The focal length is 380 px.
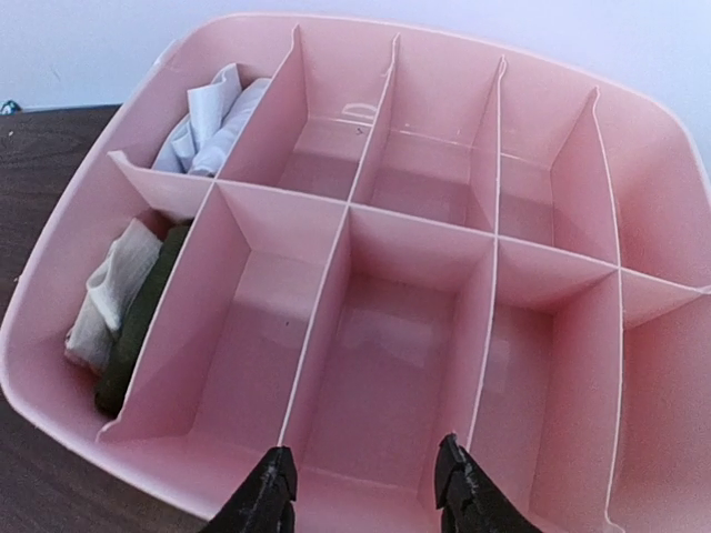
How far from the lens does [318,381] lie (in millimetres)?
164

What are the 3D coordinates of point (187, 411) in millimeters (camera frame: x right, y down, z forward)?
(-84, 71, 159)

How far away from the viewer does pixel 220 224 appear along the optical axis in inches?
6.33

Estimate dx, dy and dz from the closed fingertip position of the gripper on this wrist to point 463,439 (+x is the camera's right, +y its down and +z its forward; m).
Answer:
(0.034, 0.007, 0.028)

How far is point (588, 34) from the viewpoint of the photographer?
0.166 metres

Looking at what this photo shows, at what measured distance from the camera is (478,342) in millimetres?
135

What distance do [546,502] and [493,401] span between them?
5.9 centimetres

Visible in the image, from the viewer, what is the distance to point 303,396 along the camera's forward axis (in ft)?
0.446

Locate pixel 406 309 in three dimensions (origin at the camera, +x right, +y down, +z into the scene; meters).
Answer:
(0.023, 0.023, 0.192)

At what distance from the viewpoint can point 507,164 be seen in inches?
9.03

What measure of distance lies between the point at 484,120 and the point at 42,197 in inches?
13.29

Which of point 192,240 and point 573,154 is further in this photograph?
point 573,154

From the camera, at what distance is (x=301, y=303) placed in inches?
7.59

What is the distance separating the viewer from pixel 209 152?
0.173m

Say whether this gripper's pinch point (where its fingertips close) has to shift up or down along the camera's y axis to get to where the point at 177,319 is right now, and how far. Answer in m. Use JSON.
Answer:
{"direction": "up", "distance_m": 0.032}

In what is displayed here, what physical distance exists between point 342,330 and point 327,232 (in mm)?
52

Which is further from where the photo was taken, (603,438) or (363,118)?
(363,118)

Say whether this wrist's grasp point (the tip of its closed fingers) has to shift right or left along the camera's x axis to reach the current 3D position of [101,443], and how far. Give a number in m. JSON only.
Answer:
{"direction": "left", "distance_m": 0.094}

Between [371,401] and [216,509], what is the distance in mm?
95

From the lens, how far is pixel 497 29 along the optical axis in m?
0.183

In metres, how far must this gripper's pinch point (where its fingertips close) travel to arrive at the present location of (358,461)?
0.079

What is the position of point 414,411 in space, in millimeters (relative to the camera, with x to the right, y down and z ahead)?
(26, 71, 171)

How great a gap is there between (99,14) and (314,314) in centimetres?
29.7

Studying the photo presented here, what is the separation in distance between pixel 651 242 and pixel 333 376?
0.197m

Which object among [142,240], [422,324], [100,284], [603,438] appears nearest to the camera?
[603,438]

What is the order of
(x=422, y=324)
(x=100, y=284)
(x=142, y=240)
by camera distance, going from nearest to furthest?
(x=100, y=284), (x=142, y=240), (x=422, y=324)

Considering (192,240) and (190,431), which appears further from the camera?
(190,431)
